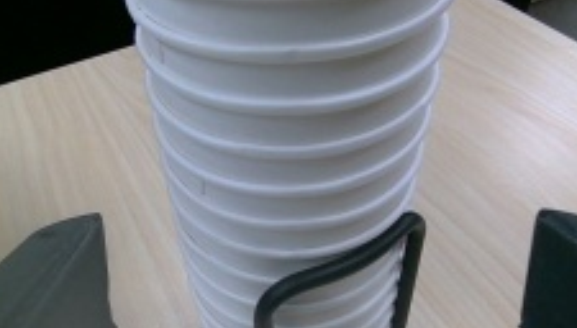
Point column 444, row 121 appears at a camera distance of 17 inches.
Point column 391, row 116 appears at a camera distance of 6 inches.
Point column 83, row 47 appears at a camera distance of 58 inches.
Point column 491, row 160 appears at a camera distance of 16 inches.
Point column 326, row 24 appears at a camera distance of 5 inches.
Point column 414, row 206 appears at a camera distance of 15 inches.
